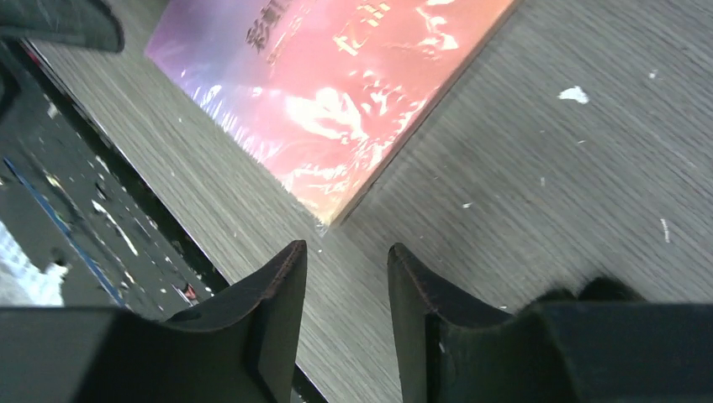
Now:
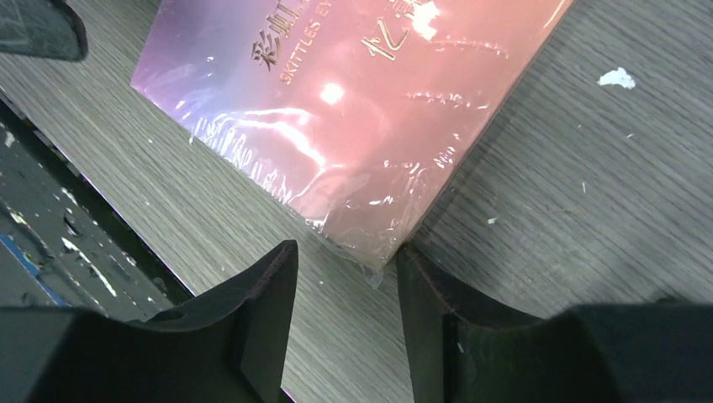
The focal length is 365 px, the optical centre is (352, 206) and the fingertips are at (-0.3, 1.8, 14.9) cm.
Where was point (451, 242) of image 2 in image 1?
[432, 221]
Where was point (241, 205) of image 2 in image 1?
[256, 180]
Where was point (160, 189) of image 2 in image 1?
[185, 162]
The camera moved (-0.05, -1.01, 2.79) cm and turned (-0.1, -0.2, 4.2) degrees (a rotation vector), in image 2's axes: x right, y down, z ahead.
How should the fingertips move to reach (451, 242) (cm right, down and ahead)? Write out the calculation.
In image 1: (432, 221)
Lens distortion: small
Without the rotation = (432, 221) rotated by (0.1, 0.2, -4.2) degrees = (434, 214)
Disparity in y = 214 - 242 = -28 px
Pixels from centre = 214 - 206 = 8 px
Depth = (focal length * move down - pixels from centre * move ahead) / disparity = (365 * (-1.01) - 8 * 2.79) / (-28) = (-368.65 - 22.32) / (-28) = -390.97 / (-28) = 14.0 cm
Right of the camera = (x - centre x) * depth / focal length = (451 - 352) * 14.0 / 365 = 3.8 cm
Down from the camera = (y - centre y) * depth / focal length = (242 - 206) * 14.0 / 365 = 1.4 cm
From the fingertips = (right, down, depth) - fingertips = (3.8, 1.4, 14.0) - (-0.3, 1.8, 14.9) = (4.1, -0.4, -0.9) cm
Between the fingers? maybe
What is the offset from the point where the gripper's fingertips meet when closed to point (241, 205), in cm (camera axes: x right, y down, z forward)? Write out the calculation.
In image 1: (256, 180)
Lens distortion: small
Without the rotation = (256, 180) rotated by (0.1, 0.2, -4.2) degrees = (256, 186)
Disparity in y = 186 - 205 = -19 px
Pixels from centre = 186 - 206 = -20 px
Depth = (focal length * move down - pixels from centre * move ahead) / disparity = (365 * (-1.01) - (-20) * 2.79) / (-19) = (-368.65 - (-55.8)) / (-19) = -312.85 / (-19) = 16.5 cm
Right of the camera = (x - centre x) * depth / focal length = (241 - 352) * 16.5 / 365 = -5.0 cm
Down from the camera = (y - centre y) * depth / focal length = (205 - 206) * 16.5 / 365 = 0.0 cm
From the fingertips = (right, down, depth) - fingertips = (-5.0, 0.0, 16.5) - (-0.3, 1.8, 14.9) = (-4.7, -1.8, 1.6) cm
Between the fingers? no
